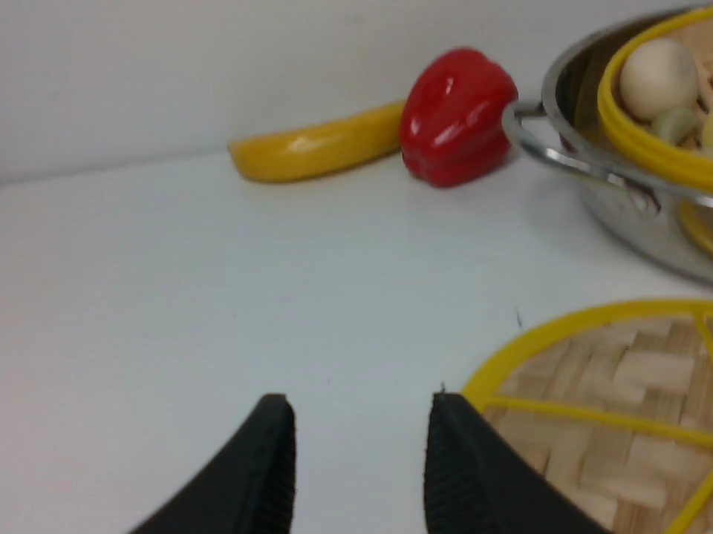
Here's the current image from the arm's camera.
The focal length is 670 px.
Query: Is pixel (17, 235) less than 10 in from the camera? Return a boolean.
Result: False
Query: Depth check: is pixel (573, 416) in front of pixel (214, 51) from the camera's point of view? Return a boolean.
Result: True
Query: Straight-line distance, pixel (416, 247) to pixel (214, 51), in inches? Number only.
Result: 9.0
